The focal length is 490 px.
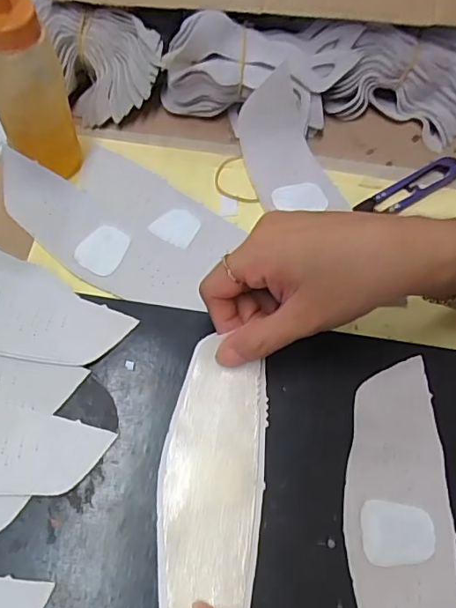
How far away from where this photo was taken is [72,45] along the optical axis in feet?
1.32

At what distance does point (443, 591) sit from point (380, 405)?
0.10 m

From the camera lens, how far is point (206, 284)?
0.936ft

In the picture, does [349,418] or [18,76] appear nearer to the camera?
[349,418]

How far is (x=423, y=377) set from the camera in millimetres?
305

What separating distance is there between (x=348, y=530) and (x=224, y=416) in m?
0.09

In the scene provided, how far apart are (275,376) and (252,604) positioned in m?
0.13

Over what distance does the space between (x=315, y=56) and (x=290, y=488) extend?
1.035ft

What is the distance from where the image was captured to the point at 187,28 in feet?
1.28

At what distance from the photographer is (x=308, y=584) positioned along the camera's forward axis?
24.3cm

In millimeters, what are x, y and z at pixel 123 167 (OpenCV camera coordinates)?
(-83, -101, 400)

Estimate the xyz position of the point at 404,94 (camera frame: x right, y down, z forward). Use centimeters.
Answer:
(13.4, -15.6, 43.3)

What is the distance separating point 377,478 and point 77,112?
1.179 feet

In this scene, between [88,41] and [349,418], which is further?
[88,41]

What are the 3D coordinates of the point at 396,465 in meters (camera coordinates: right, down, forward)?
(0.094, 0.093, 0.276)

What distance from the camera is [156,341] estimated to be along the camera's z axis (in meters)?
0.30

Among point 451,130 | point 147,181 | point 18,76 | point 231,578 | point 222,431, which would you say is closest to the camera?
point 231,578

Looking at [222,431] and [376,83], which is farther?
[376,83]

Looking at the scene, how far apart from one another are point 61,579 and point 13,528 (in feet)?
0.13

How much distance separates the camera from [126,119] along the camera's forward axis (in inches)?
16.43

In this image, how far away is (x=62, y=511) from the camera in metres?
0.25

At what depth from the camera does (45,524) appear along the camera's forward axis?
0.803ft

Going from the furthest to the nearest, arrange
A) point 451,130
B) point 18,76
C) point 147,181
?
point 451,130 > point 147,181 > point 18,76
